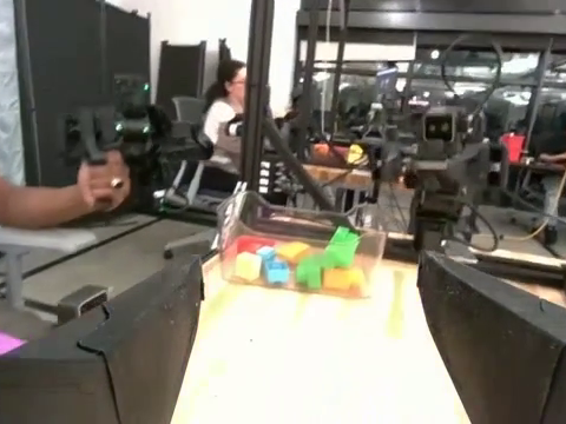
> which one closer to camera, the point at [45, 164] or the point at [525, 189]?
the point at [45, 164]
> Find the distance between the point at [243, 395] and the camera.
The point at [243, 395] sits about 0.35 metres away.
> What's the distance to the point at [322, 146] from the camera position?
Maybe 1.99 metres.
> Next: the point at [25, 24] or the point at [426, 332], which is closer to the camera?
The point at [426, 332] is nearer.
